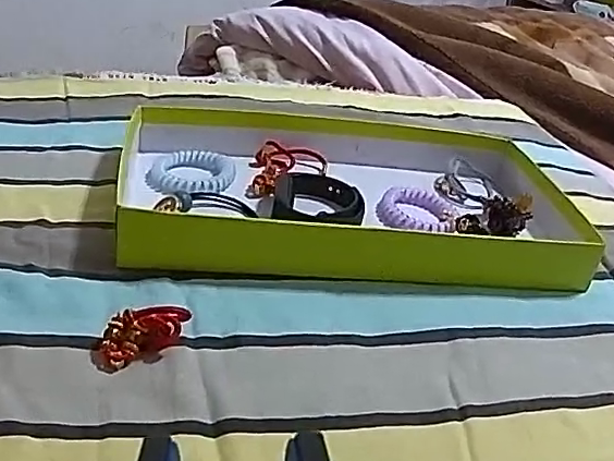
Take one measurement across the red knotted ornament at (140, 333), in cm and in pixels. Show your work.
True span ~ 4.3 cm
Edge pixels: (96, 348), (191, 316)
Span in the image = sqrt((191 - 96)**2 + (348 - 316)**2) = 100 px
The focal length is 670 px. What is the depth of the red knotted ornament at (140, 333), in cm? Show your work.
Depth = focal length * true span / span in the image = 670 * 4.3 / 100 = 28.8 cm
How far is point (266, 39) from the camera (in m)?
0.836
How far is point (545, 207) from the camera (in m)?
0.409
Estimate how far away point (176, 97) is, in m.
0.538
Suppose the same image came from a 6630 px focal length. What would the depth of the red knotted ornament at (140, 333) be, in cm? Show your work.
Depth = focal length * true span / span in the image = 6630 * 4.3 / 100 = 285.1 cm
